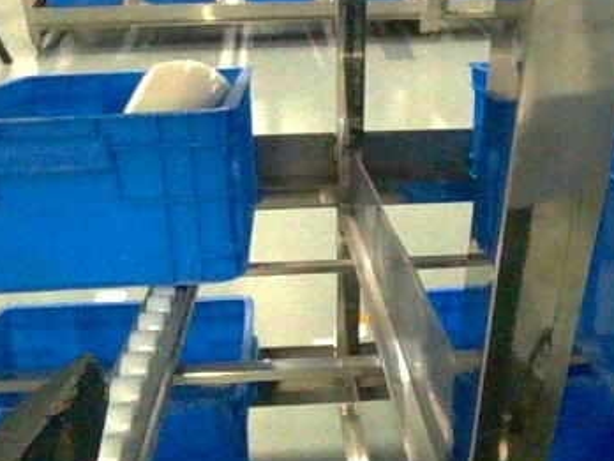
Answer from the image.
[request] If I'm looking through this camera, how far away is the smaller blue bin at 66,177?
[reply] Roughly 626 mm.
[request] What's the distance to pixel 129,212 from the camera position?
[reply] Roughly 642 mm.
[request] Which is the more distant of pixel 113,460 and pixel 164,234?
[reply] Pixel 164,234.
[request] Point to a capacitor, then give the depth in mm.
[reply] I can't spot any capacitor.
